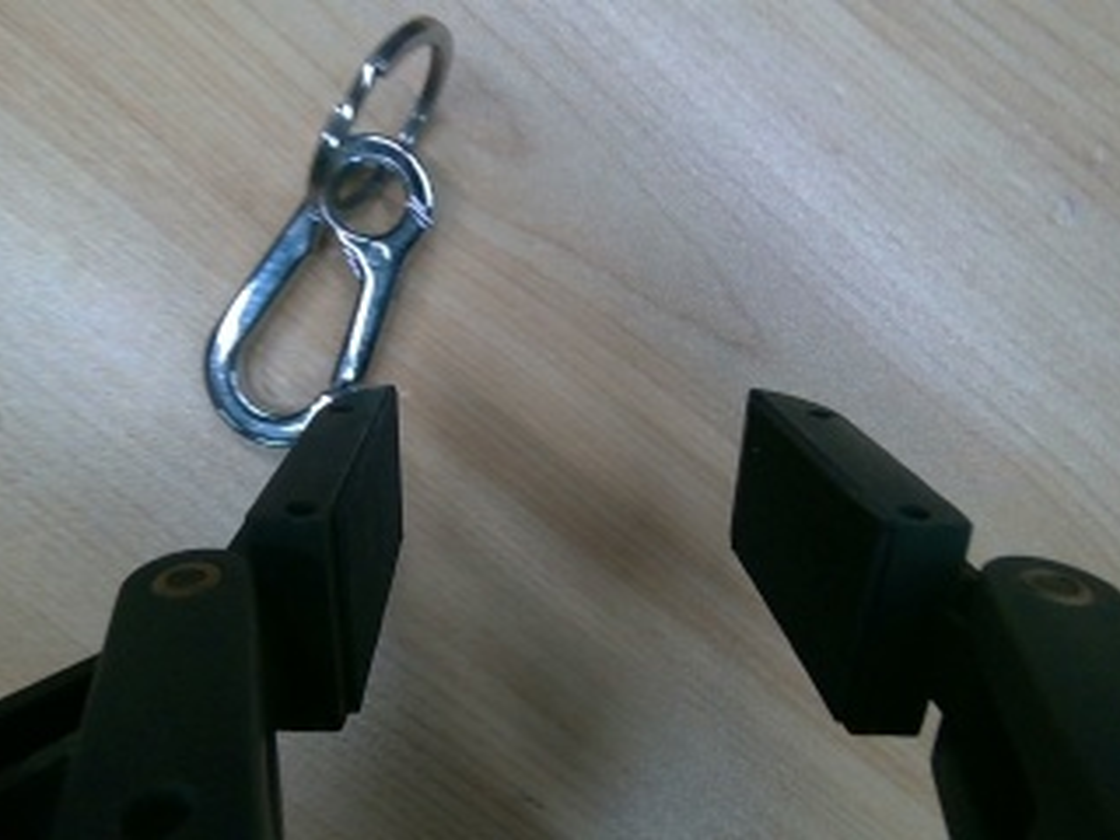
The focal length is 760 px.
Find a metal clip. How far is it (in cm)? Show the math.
Pixel: (351, 155)
Edge pixels: (244, 436), (451, 50)
Size in the image = √((451 - 244)² + (436 - 50)²) = 438 px
True size ≈ 6.7 cm
Depth = focal length × true size / size in the image = 760 × 6.7 / 438 = 11.6 cm
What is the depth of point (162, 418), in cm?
11.8
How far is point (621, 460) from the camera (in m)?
0.121
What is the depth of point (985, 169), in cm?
12.0
